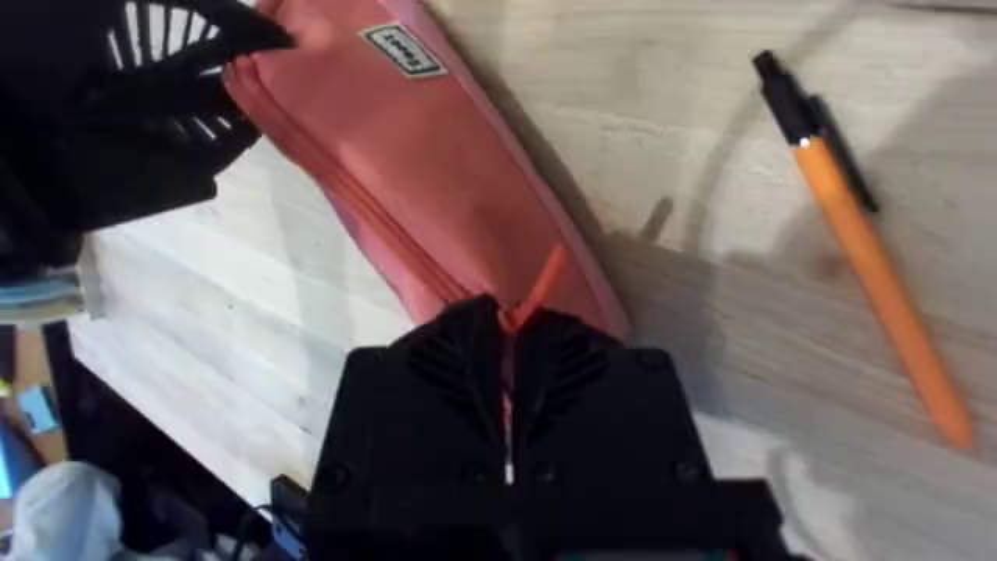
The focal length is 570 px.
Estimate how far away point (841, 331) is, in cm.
20.5
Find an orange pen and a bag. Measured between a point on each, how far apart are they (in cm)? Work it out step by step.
Orange pen: pixel (865, 256), depth ≈ 18.8 cm
Bag: pixel (421, 164), depth ≈ 21.2 cm
Offset in the image plane ≈ 15.4 cm
Depth offset = 21.2 − 18.8 = 2.4 cm
Distance = √(offset in the image plane² + depth offset²) = √(15.4² + 2.4²) = 15.6 cm
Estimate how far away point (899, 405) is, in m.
0.201
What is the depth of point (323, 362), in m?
0.407
